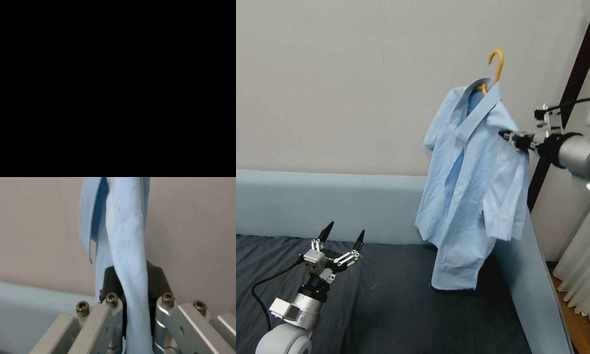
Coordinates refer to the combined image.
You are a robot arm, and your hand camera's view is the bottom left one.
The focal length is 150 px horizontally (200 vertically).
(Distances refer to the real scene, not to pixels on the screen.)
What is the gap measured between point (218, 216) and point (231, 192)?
61mm

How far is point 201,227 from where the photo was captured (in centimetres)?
51.5

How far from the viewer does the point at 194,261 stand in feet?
1.846

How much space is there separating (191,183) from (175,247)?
17.3 centimetres

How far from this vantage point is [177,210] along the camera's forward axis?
514 mm

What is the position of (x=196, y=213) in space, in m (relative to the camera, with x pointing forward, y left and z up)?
(0.504, -0.268, 0.133)

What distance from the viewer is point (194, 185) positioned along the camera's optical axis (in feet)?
1.563

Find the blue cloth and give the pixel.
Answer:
[129, 270]

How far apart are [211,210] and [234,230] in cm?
9.7

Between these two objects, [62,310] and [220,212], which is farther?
[62,310]

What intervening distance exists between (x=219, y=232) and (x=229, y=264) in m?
0.103

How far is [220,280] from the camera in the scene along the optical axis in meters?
0.561

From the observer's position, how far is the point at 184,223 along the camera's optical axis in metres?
0.524

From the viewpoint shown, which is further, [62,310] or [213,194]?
[62,310]

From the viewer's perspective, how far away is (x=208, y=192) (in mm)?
473

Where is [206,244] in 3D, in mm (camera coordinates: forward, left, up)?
(530, -320, 58)

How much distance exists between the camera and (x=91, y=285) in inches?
29.04
